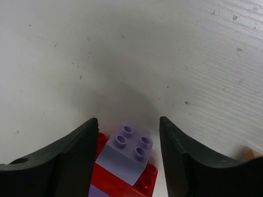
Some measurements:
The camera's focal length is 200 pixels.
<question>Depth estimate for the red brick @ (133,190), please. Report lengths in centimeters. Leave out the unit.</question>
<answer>14.3</answer>
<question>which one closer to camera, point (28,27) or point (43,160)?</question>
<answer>point (43,160)</answer>
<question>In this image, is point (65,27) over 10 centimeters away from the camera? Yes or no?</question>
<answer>Yes.</answer>
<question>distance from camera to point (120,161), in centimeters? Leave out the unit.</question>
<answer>14.0</answer>
